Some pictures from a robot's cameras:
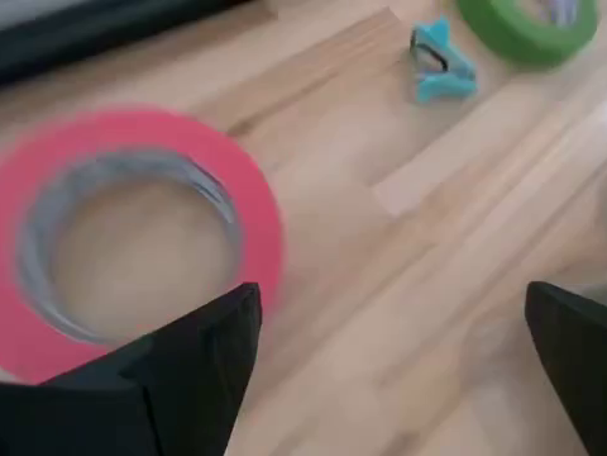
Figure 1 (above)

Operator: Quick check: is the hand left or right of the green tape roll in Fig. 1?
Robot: Left
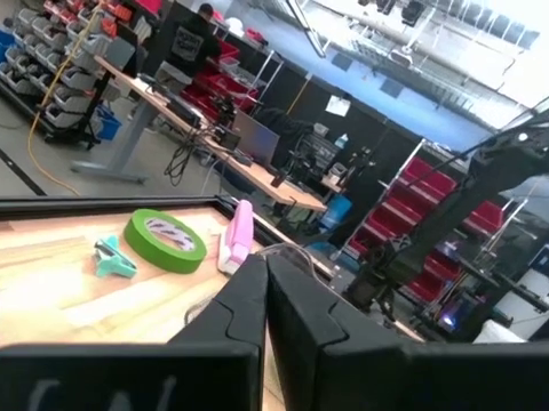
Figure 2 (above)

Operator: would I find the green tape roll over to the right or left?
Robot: Left
